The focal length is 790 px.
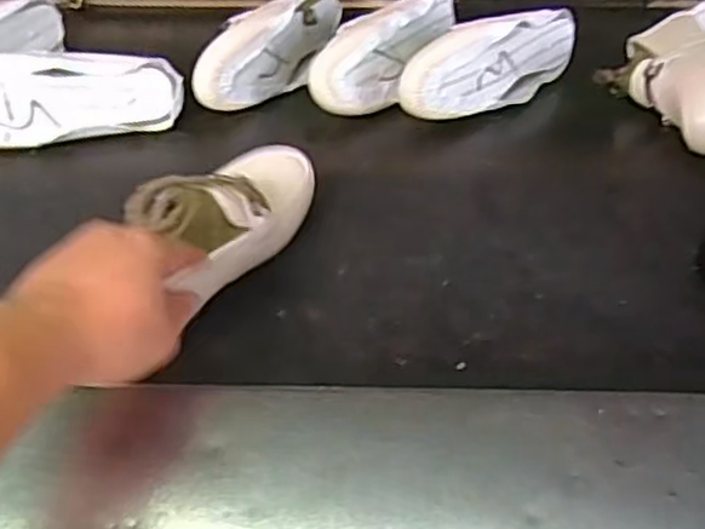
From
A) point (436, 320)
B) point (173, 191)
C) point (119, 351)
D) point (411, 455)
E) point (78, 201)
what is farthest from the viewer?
point (78, 201)

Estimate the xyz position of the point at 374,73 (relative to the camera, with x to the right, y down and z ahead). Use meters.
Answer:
(0.022, -0.191, 0.801)

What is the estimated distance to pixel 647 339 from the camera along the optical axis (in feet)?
1.90

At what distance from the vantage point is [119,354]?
385mm

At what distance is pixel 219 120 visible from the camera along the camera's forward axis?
2.629ft

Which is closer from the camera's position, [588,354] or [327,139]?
[588,354]

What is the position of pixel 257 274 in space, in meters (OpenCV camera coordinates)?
(-0.074, 0.008, 0.611)

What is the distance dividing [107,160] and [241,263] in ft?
0.80

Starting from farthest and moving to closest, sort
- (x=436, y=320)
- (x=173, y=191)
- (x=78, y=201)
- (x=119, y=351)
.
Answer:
(x=78, y=201) > (x=436, y=320) > (x=173, y=191) > (x=119, y=351)

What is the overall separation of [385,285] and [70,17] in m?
0.68

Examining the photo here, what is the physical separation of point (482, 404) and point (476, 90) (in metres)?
0.42

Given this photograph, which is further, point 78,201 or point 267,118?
point 267,118

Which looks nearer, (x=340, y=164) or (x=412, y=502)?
(x=412, y=502)

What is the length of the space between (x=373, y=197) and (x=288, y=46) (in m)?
0.24

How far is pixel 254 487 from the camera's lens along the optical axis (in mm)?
412

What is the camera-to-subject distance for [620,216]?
68.8 cm

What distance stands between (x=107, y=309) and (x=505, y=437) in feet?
0.74

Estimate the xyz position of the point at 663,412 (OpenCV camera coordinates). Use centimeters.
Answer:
(17.9, 8.6, 46.2)

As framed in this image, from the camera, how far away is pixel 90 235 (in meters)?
0.41

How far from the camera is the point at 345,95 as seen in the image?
77.5 centimetres

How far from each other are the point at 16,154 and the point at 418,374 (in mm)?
455

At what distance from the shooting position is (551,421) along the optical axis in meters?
0.45

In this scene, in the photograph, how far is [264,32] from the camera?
0.81 metres
